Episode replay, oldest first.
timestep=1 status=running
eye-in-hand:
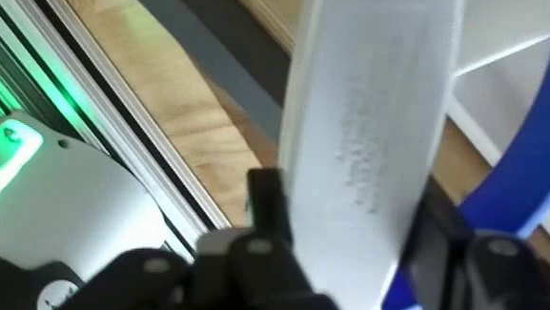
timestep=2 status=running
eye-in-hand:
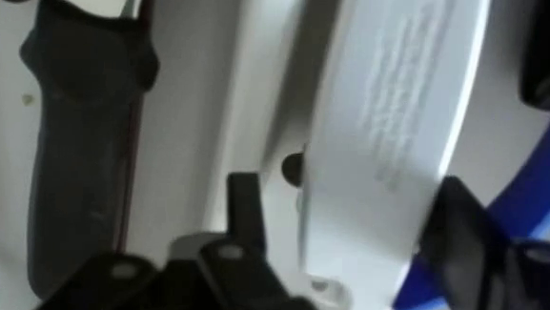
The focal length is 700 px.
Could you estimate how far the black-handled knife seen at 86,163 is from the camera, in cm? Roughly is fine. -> 20 cm
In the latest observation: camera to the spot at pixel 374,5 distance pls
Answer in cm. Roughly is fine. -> 14 cm
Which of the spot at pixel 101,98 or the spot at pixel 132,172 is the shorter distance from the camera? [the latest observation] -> the spot at pixel 101,98
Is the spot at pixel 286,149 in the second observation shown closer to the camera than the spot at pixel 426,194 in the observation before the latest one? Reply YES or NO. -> NO
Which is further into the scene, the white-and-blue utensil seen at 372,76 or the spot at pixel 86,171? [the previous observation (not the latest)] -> the spot at pixel 86,171
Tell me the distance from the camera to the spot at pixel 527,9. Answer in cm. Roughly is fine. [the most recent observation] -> 18 cm
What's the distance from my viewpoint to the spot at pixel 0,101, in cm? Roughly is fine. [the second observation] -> 21 cm
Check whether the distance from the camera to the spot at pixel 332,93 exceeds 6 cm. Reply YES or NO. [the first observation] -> YES
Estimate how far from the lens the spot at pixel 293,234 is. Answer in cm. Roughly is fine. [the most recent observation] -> 22 cm
